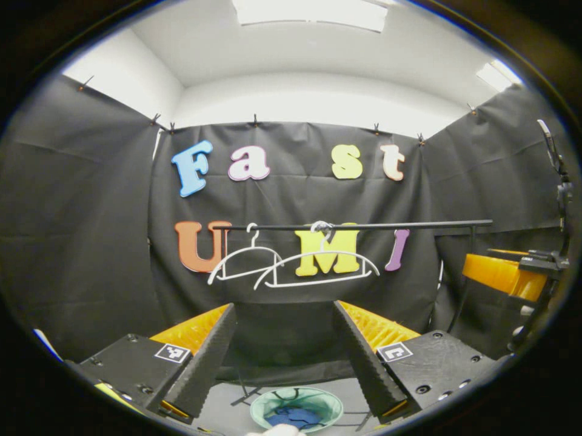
Is the camera more than 180 centimeters away from point <321, 238>?
Answer: No
Which object lies further away from the lens, point <176, 97> or point <342, 277>?
Answer: point <176, 97>
Looking at this photo, what's the depth of point <377, 184>? [centimetres]
Answer: 86.8
